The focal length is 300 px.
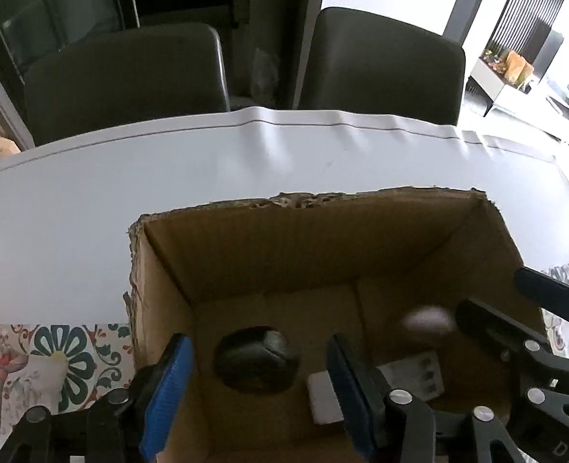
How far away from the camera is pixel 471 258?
0.665 feet

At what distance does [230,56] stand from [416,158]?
1.31 m

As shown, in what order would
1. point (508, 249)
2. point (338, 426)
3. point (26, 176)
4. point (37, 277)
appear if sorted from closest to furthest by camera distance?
point (508, 249) → point (338, 426) → point (37, 277) → point (26, 176)

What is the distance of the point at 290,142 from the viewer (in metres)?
0.39

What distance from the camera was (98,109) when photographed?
38.6 centimetres

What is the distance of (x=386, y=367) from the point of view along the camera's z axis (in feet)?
0.78

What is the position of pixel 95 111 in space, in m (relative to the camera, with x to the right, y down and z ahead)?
(-0.300, -0.207, 0.386)

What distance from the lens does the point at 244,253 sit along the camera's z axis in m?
0.18

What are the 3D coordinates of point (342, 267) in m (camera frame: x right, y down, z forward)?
(0.048, 0.029, 0.240)

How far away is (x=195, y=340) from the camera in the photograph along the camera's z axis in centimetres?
23.8

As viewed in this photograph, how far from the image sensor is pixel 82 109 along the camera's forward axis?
37.9 centimetres

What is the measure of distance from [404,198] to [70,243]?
340 millimetres

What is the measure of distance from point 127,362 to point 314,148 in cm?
33.7

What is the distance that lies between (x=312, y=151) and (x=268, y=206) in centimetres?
26.1

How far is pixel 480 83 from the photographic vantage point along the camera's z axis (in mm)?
1884

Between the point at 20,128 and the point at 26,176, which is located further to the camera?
the point at 20,128

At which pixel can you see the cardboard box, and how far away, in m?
[213, 246], 0.169 m

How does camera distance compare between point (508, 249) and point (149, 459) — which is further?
point (508, 249)
